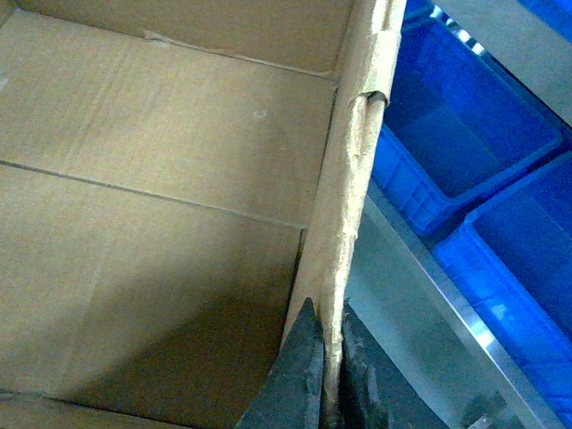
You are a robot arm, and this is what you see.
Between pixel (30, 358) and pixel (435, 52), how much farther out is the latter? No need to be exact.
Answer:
approximately 680 mm
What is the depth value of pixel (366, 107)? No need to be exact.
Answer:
approximately 103 mm
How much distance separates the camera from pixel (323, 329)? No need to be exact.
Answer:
approximately 81 mm
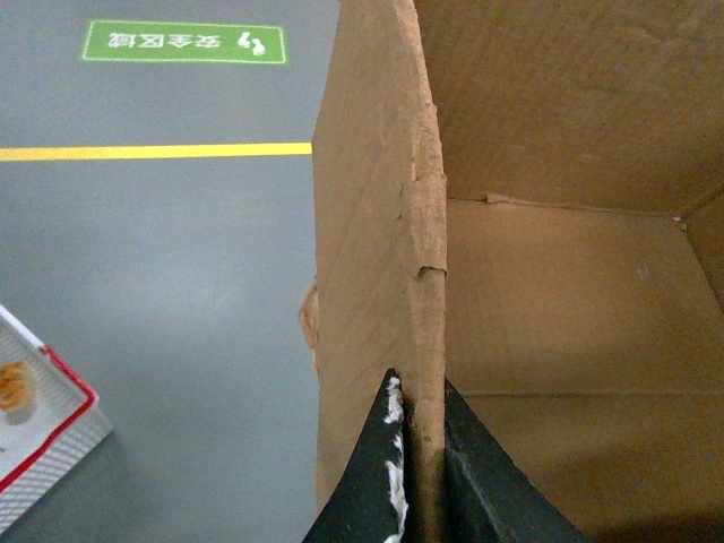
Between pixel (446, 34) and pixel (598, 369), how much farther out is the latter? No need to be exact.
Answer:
approximately 92 mm
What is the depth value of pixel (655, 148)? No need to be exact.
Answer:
approximately 303 mm
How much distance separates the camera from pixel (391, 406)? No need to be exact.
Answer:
approximately 78 mm
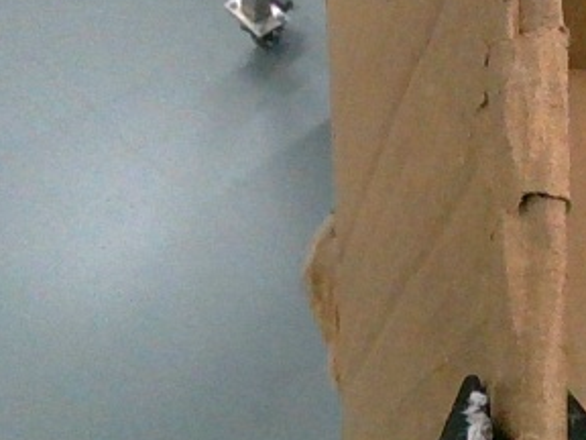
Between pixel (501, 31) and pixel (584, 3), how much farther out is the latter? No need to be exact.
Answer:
approximately 196 mm
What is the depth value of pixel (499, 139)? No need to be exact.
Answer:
approximately 91 mm
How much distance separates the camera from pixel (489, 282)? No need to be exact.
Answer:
approximately 90 mm
